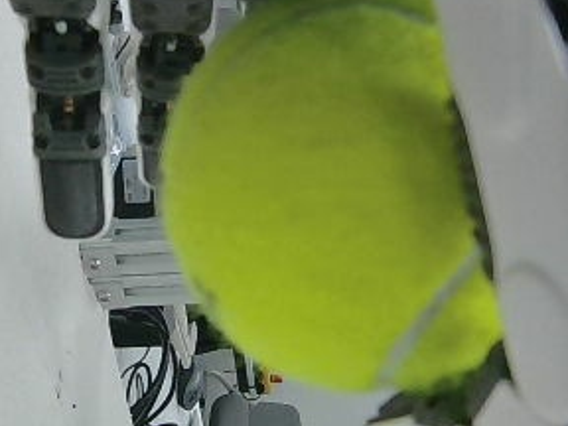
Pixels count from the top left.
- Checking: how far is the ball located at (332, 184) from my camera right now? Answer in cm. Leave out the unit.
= 10.8
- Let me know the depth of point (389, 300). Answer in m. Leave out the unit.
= 0.112
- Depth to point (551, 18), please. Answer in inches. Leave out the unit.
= 3.2
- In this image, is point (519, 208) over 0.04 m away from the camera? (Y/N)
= Y
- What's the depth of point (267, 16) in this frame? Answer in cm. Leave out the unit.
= 10.9
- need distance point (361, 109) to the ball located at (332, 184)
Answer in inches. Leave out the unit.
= 0.4
